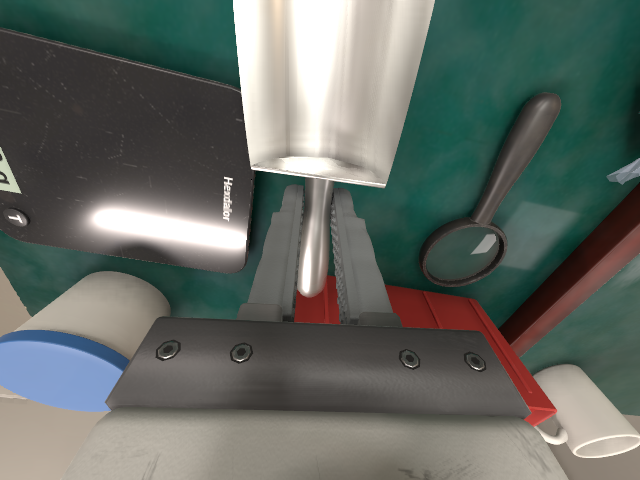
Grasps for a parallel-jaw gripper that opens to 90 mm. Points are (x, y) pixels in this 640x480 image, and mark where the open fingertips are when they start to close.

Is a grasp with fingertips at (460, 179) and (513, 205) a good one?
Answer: Yes

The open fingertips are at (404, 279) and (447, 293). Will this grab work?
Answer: No

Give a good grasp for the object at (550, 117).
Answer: [[463, 200], [513, 219]]

